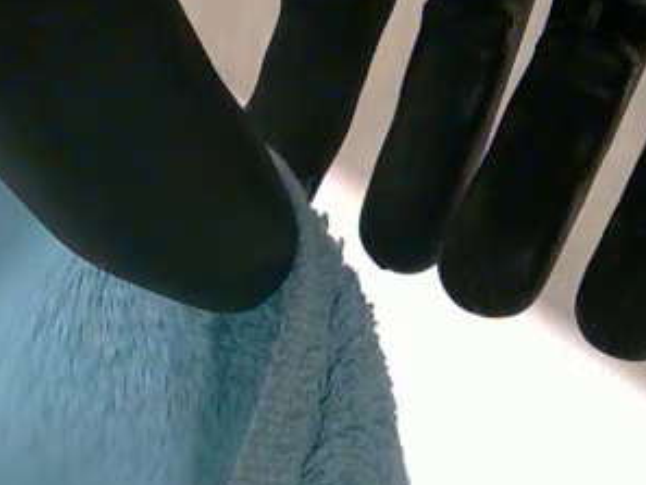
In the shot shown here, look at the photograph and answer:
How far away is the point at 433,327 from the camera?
562 millimetres

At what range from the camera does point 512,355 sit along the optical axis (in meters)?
0.568

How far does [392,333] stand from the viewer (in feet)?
1.739

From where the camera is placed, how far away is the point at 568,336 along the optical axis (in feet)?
2.049

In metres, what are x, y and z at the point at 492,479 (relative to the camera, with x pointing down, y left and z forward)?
(0.123, -0.088, 0.433)

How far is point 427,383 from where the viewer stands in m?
0.494

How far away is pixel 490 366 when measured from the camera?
1.780 feet

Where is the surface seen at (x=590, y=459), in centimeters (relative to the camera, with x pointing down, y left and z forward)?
(12.7, -15.7, 48.5)

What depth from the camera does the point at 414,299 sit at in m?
0.587

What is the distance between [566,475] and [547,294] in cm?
21.9

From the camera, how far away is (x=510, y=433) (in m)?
0.477

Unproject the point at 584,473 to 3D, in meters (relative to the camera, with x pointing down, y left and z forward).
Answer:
(0.131, -0.148, 0.469)

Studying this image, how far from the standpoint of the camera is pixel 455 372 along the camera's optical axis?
51.8 centimetres
